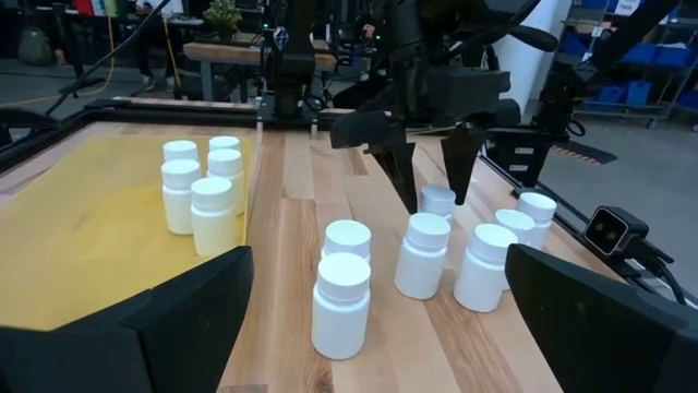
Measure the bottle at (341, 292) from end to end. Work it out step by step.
Real size: about 7.9 cm
Edges: (338, 359), (344, 252)
Size in the image = sqrt((344 - 338)^2 + (359 - 252)^2) = 107 px
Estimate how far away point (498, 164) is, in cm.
78.8
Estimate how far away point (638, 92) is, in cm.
399.8
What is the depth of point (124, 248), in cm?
34.2
